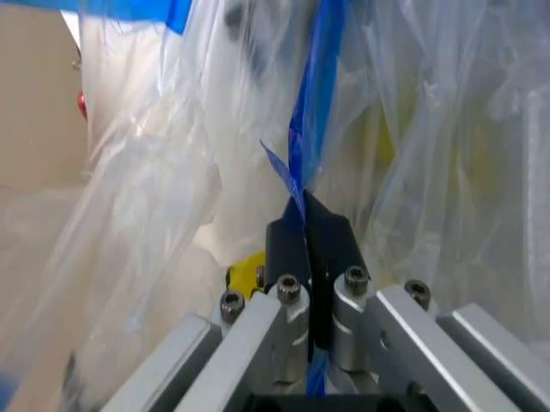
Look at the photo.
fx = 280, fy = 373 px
Query: Does the camera see the surface at (x=436, y=119) at a greater distance than the surface at (x=316, y=263)? Answer yes or no.
Result: Yes.
Query: How far does the surface at (x=467, y=153) lie from the point of view of this shot? [cm] Tell me briefly.
Result: The depth is 16.2 centimeters.
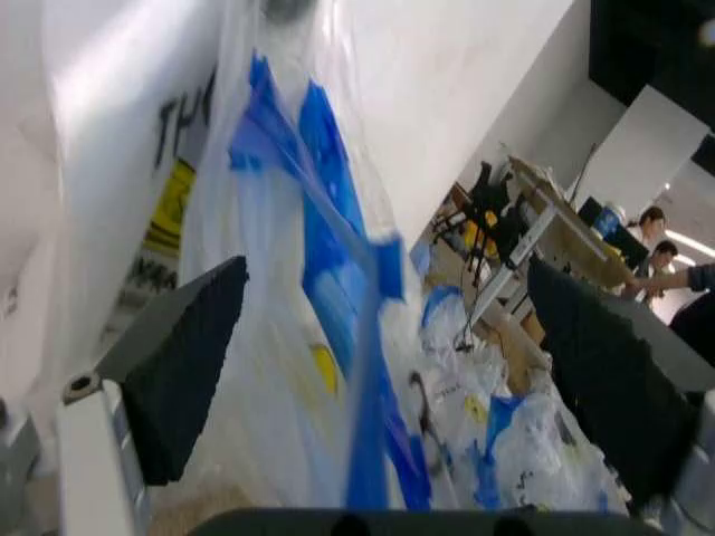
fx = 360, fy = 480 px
Query: Does the camera see the surface at (x=455, y=121) at a greater distance than the surface at (x=101, y=117)? Answer yes or no.
Result: Yes.
Query: How far does the surface at (x=141, y=411) lie from the point of view of this shot? [cm] Tell me briefly.
Result: The depth is 7.2 centimeters.
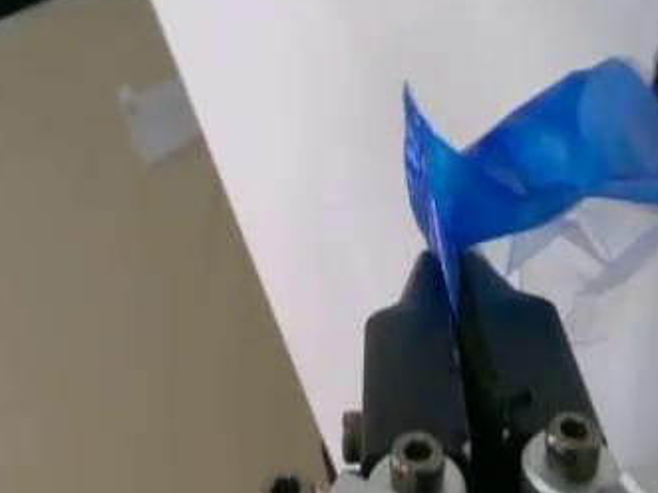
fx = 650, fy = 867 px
Query: Does the camera see the surface at (x=26, y=444) at a greater distance than the surface at (x=543, y=346)? Answer yes or no.
Result: Yes.
Query: How far does the surface at (x=38, y=150) lie from the point of view of this shot? [cm] Tell me briefly.
Result: The depth is 221.1 centimeters.
